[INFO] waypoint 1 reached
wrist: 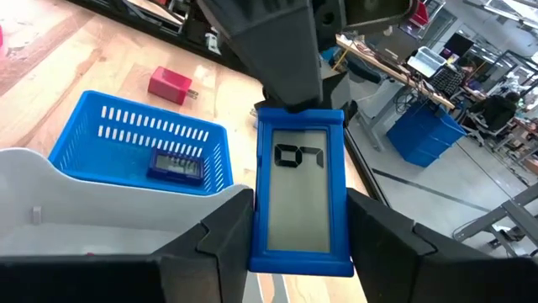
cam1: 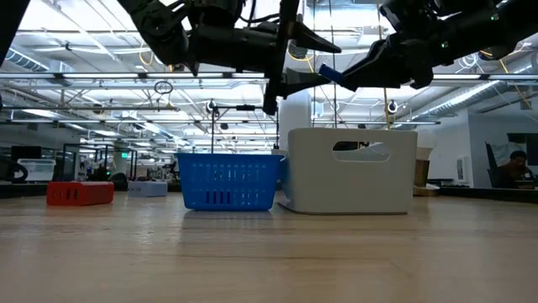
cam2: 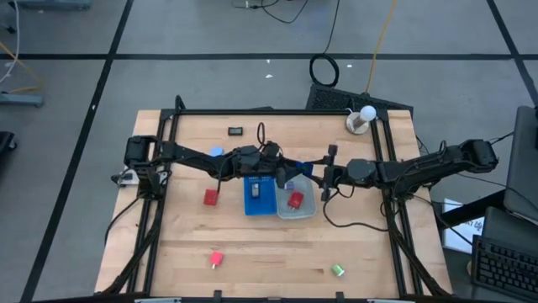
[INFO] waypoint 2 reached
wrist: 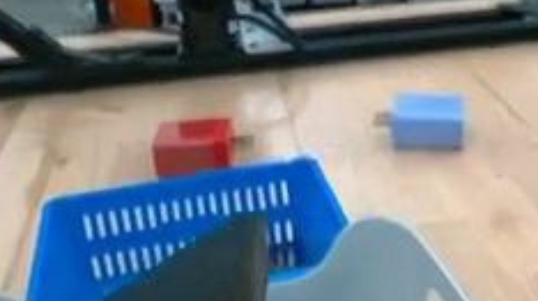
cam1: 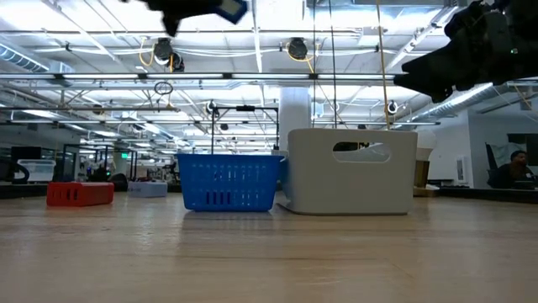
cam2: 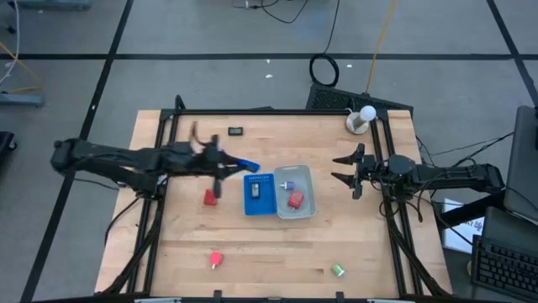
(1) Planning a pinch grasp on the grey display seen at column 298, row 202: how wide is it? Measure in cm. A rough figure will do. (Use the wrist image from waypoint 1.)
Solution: 2
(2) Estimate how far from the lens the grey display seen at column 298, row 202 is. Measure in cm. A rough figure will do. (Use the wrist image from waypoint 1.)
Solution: 9
